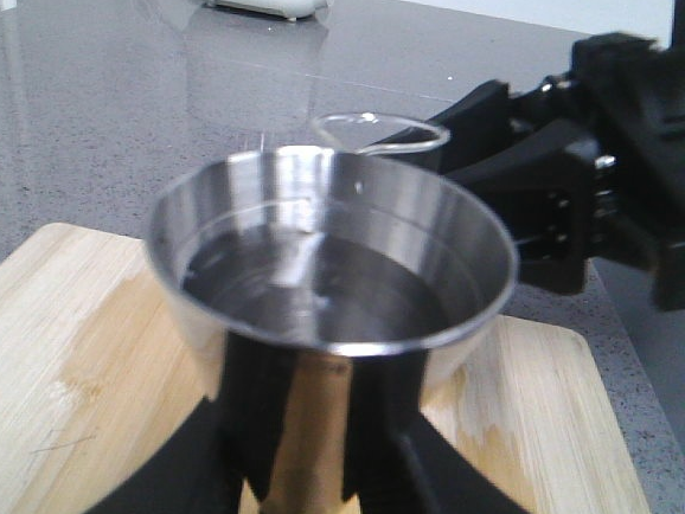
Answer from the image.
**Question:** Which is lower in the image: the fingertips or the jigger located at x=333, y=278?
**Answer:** the fingertips

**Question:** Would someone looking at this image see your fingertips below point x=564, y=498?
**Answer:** no

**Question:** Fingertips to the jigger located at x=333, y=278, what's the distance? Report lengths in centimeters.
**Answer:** 3.2 cm

